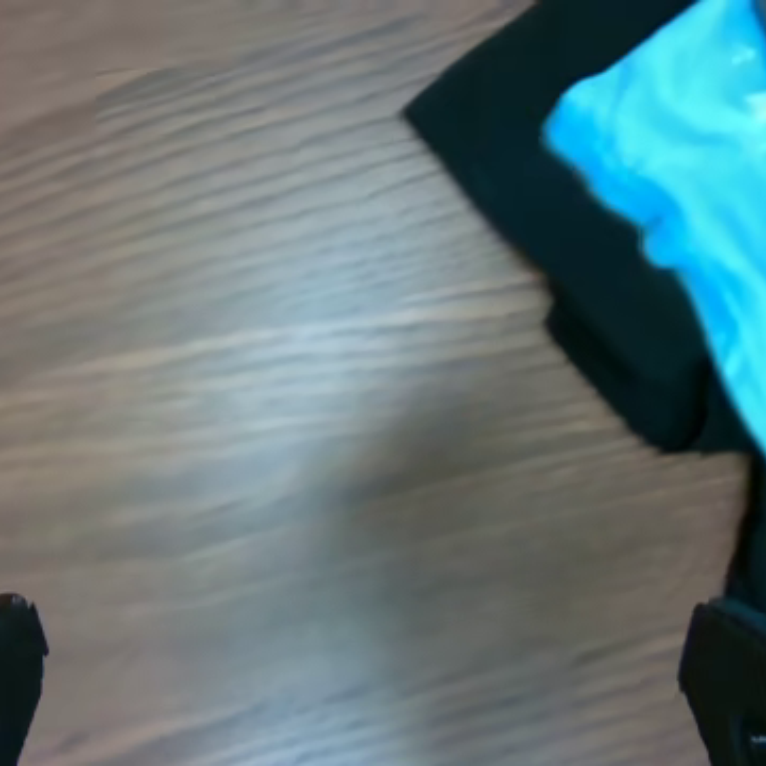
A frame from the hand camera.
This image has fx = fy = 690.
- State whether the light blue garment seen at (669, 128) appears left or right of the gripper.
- Right
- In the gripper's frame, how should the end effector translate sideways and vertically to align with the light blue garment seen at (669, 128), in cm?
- Right: 12.1 cm, up: 4.9 cm
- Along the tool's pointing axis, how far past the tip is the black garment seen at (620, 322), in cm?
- 19.7 cm
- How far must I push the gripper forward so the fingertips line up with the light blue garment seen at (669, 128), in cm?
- 22.0 cm
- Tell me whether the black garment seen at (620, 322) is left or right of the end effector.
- Right
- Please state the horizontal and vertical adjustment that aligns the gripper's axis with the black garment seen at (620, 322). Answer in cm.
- Right: 10.5 cm, down: 2.5 cm
